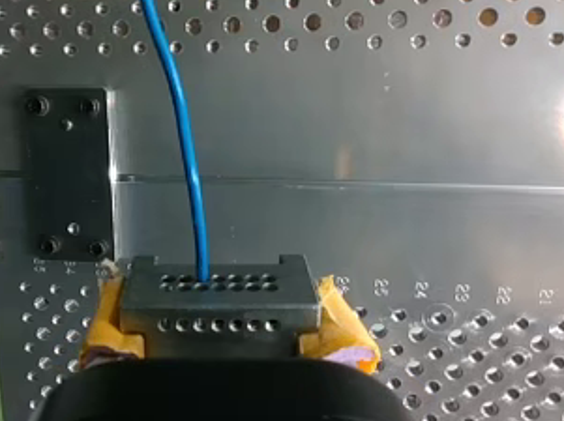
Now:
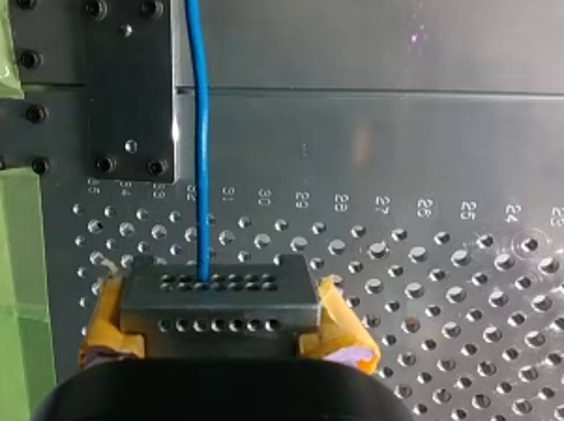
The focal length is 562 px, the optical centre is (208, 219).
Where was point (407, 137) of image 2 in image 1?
[324, 221]
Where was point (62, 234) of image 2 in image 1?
[10, 311]
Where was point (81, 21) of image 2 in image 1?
[25, 116]
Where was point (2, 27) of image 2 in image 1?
out of view
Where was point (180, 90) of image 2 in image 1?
[122, 178]
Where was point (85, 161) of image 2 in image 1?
[30, 243]
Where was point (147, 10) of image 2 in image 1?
[85, 108]
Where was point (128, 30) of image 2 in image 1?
[69, 125]
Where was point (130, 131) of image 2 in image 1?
[72, 215]
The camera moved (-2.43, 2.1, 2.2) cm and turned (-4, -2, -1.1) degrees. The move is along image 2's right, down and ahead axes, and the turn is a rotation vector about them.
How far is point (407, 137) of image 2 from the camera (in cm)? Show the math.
Match in image 1: (324, 221)
Lens distortion: small
Corrected for the turn = (324, 221) rotated by (4, 2, 1.1) degrees = (345, 184)
Shift in x = 345 - 407 = -62 px
Pixels from centre = 345 - 208 = 137 px
Depth = (focal length × move right - pixels from centre × move ahead) / shift = (562 × (-2.43) - 137 × 2.2) / (-62) = (-1365.66 - 301.4) / (-62) = -1667.06 / (-62) = 26.9 cm
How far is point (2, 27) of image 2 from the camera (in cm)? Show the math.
Match in image 1: out of view, so can't triangulate
Depth ≈ 30.9 cm
